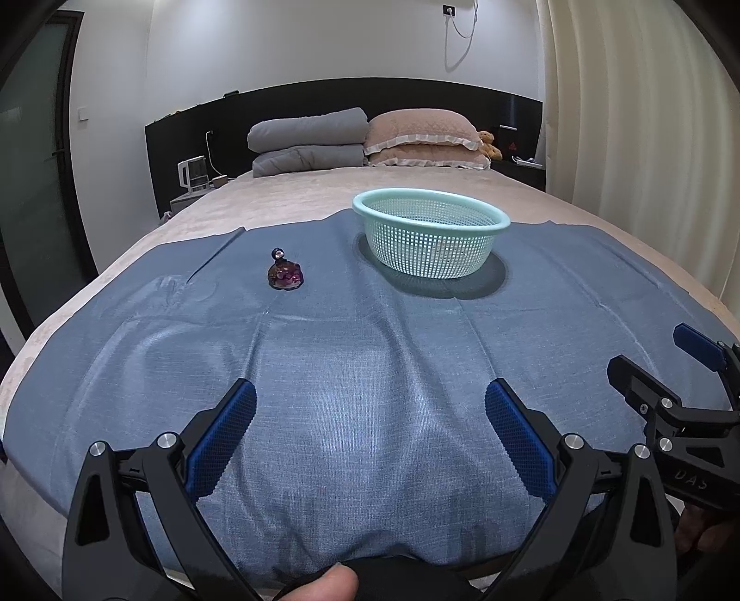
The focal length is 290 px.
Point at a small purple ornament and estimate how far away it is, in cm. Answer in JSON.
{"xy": [283, 276], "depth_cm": 33.0}
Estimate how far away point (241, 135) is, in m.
1.507
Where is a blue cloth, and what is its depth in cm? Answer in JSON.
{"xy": [371, 447], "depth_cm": 16.8}
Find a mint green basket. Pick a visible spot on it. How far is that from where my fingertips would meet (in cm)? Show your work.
Where the fingertips would meet: pixel (369, 375), depth ≈ 13.1 cm
Mint green basket: pixel (420, 232), depth ≈ 28.2 cm
Forward = object depth - fingertip depth = 28.2 - 13.1 = 15.1 cm
Right of the fingertips ≈ 5.1 cm
Down from the fingertips ≈ -10.4 cm
Total distance = sqrt(forward^2 + right^2 + down^2) = sqrt(15.1^2 + 5.1^2 + (-10.4)^2) = 19.0 cm
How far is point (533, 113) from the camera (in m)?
1.499
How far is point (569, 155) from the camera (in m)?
1.203
